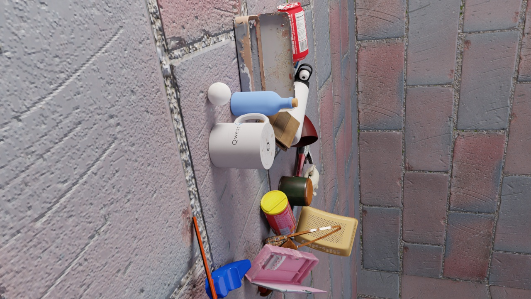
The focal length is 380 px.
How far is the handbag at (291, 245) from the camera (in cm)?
94.7
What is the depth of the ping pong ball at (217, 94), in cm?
66.1
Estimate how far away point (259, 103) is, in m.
0.724
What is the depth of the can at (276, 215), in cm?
95.7
